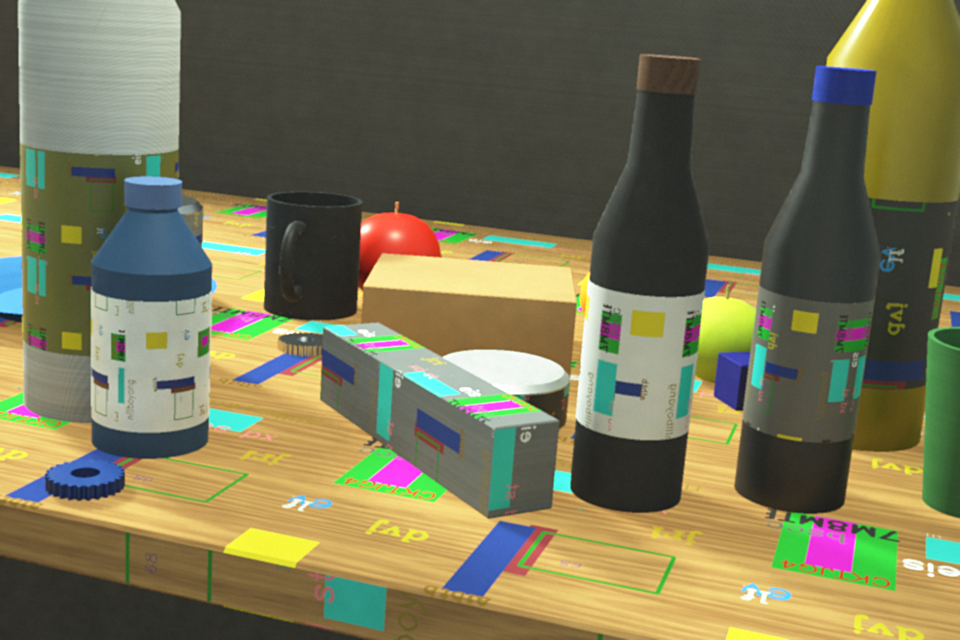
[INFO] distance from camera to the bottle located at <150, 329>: 687mm.
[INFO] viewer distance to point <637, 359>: 659mm.
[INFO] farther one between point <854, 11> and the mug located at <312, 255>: Point <854, 11>.
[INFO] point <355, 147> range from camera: 1519mm.
